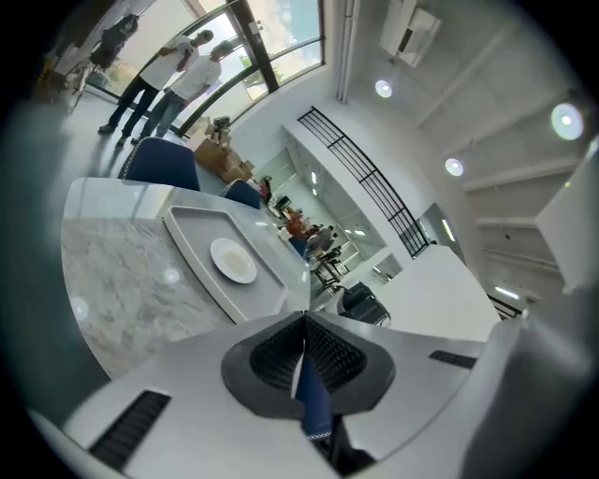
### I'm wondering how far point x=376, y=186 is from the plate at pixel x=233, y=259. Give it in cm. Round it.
Approximately 447 cm.

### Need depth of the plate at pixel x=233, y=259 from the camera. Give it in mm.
Its depth is about 395 mm.

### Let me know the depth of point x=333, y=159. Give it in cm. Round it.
382 cm, roughly.

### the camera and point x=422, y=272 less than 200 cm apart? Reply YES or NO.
NO

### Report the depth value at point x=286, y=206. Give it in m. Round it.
Approximately 5.96 m.

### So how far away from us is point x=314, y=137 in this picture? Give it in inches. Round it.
Its depth is about 149 in.

